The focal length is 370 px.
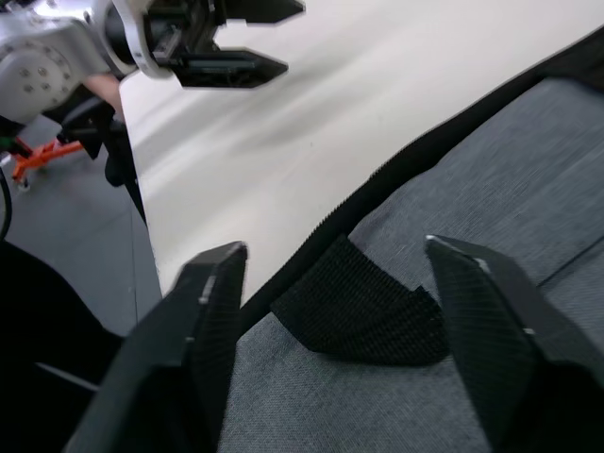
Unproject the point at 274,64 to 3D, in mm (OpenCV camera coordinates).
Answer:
(-21, -108, 254)

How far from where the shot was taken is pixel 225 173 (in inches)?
12.08

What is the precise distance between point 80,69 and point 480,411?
353mm

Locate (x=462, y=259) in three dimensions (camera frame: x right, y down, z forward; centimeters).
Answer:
(3.4, 0.8, 8.0)

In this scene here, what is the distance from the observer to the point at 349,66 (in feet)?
1.101

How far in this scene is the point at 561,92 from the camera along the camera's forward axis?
0.539 ft

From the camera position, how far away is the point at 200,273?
77mm

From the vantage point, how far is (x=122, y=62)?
0.299 meters

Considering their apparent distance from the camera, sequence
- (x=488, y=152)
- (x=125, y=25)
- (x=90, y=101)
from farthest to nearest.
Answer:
(x=90, y=101), (x=125, y=25), (x=488, y=152)

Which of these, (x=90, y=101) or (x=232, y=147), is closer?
(x=232, y=147)

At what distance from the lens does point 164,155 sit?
1.187ft

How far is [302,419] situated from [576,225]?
0.363ft

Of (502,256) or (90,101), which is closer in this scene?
(502,256)

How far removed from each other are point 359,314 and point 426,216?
50 millimetres

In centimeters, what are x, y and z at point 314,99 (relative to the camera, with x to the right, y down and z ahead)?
(0.9, -10.7, 32.3)

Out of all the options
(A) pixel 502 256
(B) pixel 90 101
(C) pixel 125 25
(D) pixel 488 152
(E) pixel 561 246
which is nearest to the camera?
(A) pixel 502 256

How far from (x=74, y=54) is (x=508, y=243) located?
33.1cm

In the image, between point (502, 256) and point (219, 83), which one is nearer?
point (502, 256)

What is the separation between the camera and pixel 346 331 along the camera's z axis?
12.7 centimetres

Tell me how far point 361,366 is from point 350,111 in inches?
8.62

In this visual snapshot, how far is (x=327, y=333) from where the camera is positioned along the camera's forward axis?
0.130m

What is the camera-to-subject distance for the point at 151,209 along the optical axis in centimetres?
31.5

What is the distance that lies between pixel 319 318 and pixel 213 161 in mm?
225
